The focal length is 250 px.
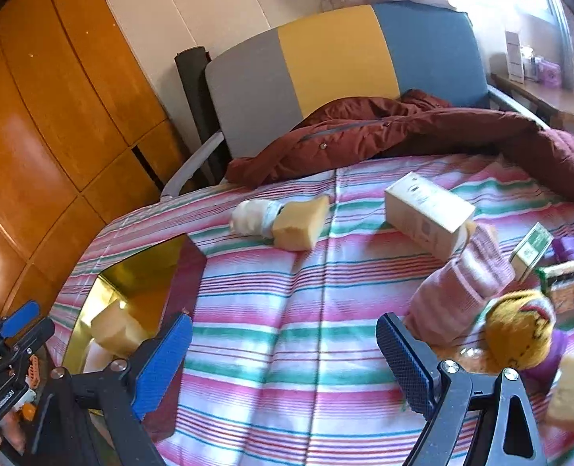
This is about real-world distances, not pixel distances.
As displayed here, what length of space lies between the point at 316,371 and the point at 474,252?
0.168 metres

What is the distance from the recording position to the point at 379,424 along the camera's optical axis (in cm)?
13.8

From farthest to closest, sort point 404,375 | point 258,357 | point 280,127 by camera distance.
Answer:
1. point 280,127
2. point 258,357
3. point 404,375

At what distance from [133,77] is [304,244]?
4.703ft

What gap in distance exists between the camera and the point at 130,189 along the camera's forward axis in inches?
40.21

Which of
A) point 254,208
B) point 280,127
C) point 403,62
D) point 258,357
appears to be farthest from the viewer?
point 280,127

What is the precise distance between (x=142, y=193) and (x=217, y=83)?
0.660 metres

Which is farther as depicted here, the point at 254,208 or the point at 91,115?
the point at 91,115

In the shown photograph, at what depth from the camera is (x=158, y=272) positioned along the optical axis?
0.384m

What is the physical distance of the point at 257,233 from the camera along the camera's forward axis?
33.0 cm

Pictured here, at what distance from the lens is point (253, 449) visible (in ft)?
0.489

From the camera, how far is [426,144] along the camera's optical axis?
35.5cm

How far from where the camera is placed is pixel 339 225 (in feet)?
1.024

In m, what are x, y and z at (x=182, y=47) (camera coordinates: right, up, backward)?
(-0.531, 0.960, -0.897)

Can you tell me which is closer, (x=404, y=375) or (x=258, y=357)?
(x=404, y=375)

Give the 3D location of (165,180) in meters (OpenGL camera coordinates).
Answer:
(-0.681, 0.301, -1.231)

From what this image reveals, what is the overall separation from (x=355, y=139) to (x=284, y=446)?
42.3 cm

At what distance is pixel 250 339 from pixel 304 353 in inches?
2.46

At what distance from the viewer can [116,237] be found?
0.588 m

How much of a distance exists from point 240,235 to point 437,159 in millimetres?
353

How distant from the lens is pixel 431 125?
32.3 centimetres

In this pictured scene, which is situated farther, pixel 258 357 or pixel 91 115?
pixel 91 115

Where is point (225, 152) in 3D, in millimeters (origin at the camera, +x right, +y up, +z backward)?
(-291, 383, -1083)
